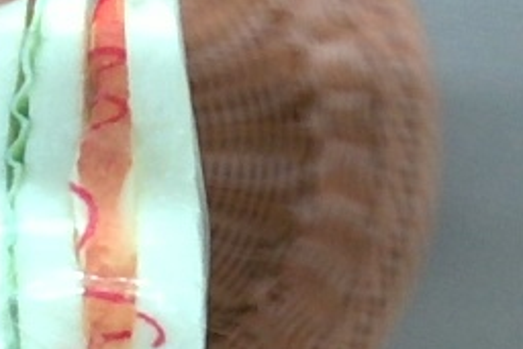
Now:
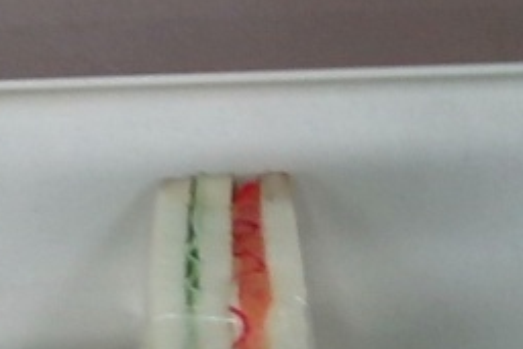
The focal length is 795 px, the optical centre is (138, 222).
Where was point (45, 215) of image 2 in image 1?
out of view
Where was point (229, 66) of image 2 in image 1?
out of view
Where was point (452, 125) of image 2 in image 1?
out of view
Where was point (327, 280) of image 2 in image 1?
out of view
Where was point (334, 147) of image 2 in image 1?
out of view
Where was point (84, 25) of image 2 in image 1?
out of view
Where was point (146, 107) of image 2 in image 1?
out of view
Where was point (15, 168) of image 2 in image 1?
out of view
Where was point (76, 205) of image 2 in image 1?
out of view
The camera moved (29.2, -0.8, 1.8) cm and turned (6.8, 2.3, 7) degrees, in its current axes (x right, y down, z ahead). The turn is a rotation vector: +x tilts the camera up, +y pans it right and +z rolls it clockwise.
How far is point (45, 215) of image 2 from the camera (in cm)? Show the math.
Match in image 1: out of view, so can't triangulate
Depth by eye ≈ 29.9 cm
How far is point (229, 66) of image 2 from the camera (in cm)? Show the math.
Match in image 1: out of view, so can't triangulate
Depth by eye ≈ 28.6 cm
